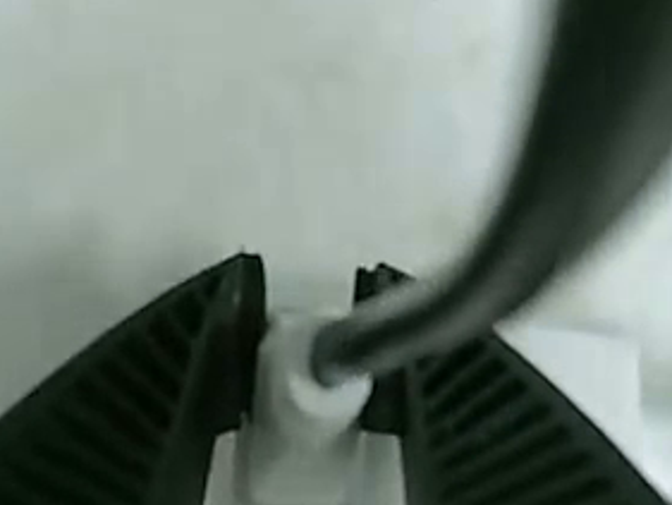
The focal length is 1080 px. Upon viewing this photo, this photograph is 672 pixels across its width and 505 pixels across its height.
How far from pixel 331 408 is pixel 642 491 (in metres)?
0.037

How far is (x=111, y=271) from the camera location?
13.8cm

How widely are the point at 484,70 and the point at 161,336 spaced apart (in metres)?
0.057

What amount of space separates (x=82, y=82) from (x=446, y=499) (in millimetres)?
74

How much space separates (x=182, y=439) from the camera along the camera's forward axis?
0.105 m

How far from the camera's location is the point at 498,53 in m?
0.141

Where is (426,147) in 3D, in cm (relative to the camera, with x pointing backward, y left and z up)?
(-14.0, -1.2, 1.4)

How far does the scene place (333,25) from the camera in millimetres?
141

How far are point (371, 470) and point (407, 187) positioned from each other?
0.036 m

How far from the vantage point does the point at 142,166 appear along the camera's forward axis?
5.48 inches

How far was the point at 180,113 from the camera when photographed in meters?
0.140

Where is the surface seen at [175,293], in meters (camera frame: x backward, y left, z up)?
(-0.121, 0.018, -0.004)

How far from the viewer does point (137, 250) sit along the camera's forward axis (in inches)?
5.44

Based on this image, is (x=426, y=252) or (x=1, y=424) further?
(x=426, y=252)

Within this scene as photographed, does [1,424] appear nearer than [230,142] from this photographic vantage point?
Yes

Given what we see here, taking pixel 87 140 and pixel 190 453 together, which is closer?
pixel 190 453

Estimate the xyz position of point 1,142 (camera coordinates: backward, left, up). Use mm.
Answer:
(-139, 43, 14)

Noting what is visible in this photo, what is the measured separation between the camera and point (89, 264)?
138mm

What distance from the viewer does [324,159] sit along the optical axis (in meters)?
0.140

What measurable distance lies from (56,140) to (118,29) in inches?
0.65
